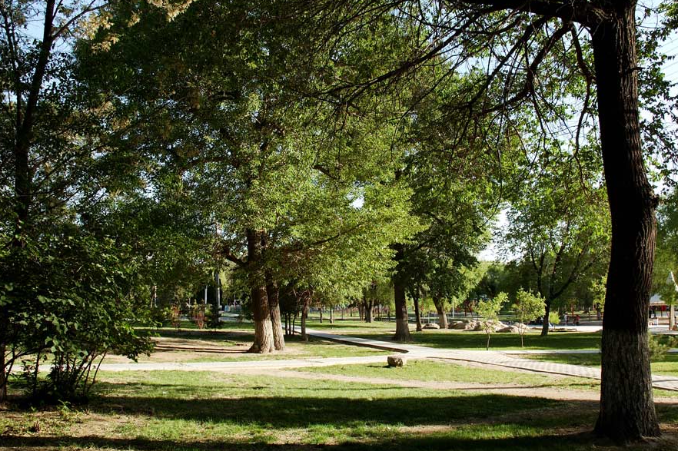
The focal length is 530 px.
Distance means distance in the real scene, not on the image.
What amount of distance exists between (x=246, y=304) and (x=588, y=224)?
26460 mm

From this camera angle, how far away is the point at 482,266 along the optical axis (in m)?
44.9

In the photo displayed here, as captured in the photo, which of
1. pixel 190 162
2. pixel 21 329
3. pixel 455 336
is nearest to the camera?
pixel 21 329

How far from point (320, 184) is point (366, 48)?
33.0 ft

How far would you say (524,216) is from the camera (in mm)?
36727

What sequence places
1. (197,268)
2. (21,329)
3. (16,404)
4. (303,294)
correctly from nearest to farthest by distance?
(21,329), (16,404), (197,268), (303,294)

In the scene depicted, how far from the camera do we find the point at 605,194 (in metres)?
9.31

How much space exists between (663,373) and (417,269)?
17317 millimetres

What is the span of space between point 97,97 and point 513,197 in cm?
744

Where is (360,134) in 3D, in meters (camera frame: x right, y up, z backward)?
(0.45, 1.84, -10.83)

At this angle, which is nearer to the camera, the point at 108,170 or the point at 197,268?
the point at 108,170

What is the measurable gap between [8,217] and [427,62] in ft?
20.5

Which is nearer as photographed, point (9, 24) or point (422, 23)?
point (422, 23)

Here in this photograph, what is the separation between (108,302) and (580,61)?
7202 millimetres

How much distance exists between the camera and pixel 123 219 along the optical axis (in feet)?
30.7

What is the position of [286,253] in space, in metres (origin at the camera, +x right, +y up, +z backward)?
(-1.82, -0.96, -18.61)

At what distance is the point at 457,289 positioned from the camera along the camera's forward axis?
112 ft

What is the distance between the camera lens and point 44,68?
28.4 ft

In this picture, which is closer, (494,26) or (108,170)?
(494,26)

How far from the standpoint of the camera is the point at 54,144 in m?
8.64

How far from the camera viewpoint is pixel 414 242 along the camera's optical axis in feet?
91.4

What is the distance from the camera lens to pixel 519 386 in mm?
12417

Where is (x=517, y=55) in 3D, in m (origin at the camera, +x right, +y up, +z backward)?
(2.48, 2.36, -7.32)
